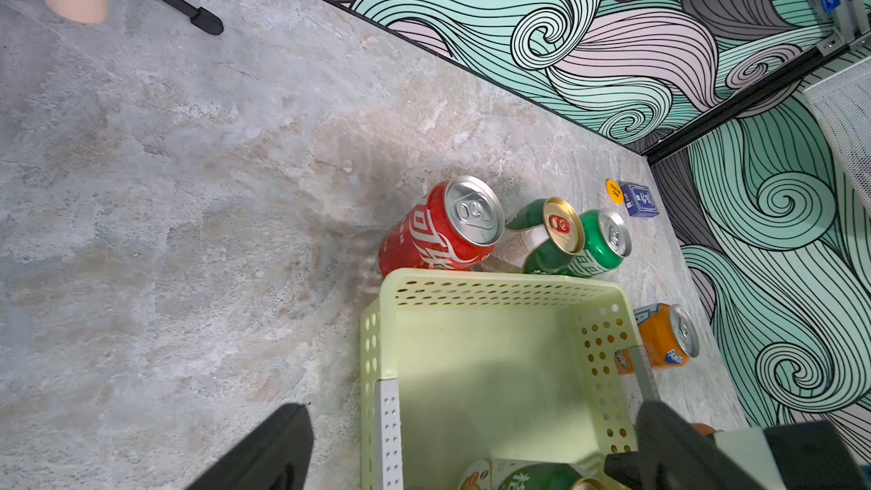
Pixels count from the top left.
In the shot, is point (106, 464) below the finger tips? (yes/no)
yes
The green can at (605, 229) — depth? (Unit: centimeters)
35.3
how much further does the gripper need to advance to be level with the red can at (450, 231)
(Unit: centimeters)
14.8
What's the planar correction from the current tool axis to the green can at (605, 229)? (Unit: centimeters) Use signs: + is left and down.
(-13.8, 7.4)
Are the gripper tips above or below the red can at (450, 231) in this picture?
below
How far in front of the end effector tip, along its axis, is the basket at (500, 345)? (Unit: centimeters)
20.3
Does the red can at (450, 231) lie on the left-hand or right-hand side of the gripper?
left
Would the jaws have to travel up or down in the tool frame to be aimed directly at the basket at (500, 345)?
down
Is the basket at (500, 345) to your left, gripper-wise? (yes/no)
no
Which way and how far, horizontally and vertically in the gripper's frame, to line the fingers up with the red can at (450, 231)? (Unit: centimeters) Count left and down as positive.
(1.6, 2.2)
